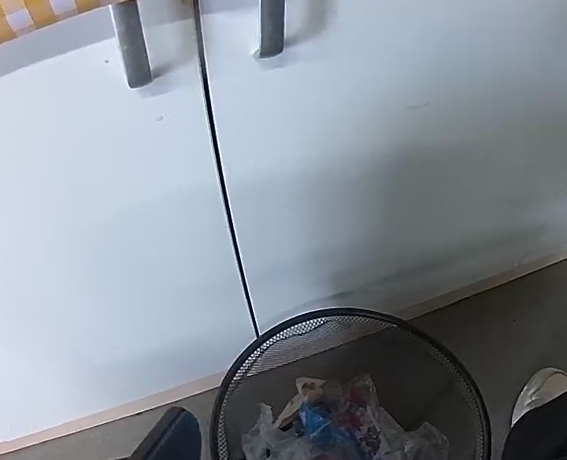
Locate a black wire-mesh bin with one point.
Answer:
[349,343]

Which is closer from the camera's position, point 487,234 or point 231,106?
point 231,106

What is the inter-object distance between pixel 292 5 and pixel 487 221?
419 mm

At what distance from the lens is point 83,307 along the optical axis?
1.404 ft

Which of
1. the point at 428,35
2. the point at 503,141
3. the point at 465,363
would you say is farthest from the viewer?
the point at 465,363

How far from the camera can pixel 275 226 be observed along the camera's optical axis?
43.9 centimetres

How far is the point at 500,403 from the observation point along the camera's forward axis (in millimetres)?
655

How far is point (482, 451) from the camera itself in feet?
1.316

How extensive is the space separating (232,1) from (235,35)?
2.5 centimetres

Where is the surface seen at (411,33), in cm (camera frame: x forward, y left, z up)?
(30.7, -8.2, 13.7)

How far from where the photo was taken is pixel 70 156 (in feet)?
0.970

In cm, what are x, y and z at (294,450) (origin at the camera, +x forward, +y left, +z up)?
(48.7, -0.3, -23.5)

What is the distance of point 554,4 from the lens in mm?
306

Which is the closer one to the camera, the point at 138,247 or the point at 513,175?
the point at 138,247

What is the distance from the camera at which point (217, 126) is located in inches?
12.78

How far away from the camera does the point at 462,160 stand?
1.478 feet

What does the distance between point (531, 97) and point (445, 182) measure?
124 mm

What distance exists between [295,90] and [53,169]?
172 mm
